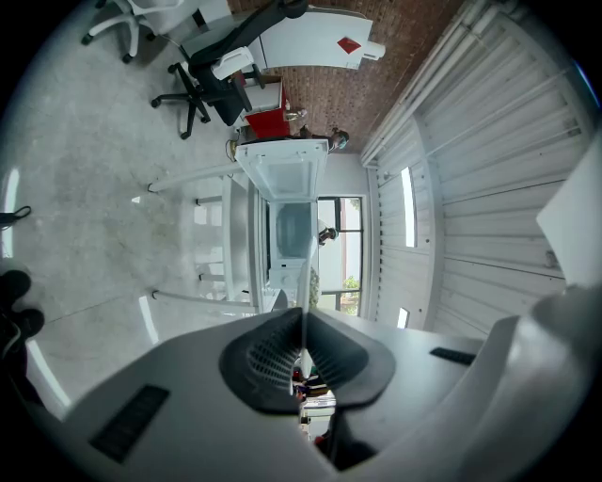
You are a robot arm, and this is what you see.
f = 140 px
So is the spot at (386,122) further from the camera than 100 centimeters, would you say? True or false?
true

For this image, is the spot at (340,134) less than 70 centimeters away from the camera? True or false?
false

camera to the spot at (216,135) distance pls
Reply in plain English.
I'd estimate 119 centimeters.

